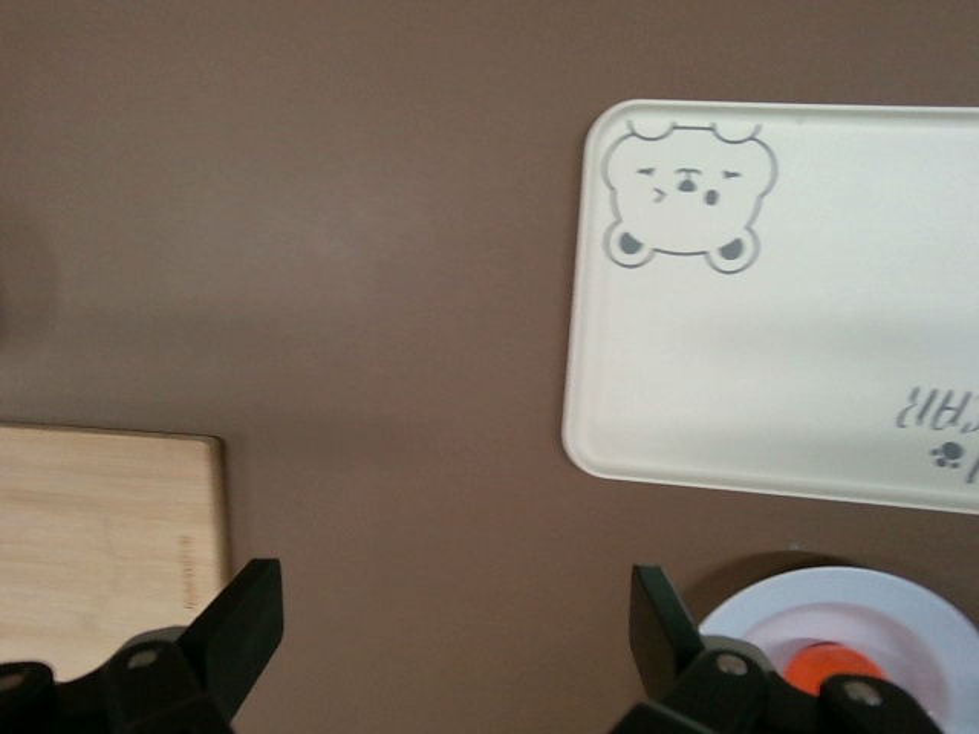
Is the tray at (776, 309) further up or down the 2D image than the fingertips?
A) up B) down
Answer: A) up
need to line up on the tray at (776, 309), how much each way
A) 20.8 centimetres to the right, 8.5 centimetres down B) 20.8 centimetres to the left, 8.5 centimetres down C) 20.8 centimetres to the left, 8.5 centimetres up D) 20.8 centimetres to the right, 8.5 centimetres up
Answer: D) 20.8 centimetres to the right, 8.5 centimetres up
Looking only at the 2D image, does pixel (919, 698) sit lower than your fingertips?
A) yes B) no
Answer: A) yes
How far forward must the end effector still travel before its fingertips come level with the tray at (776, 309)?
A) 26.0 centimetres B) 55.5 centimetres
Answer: A) 26.0 centimetres
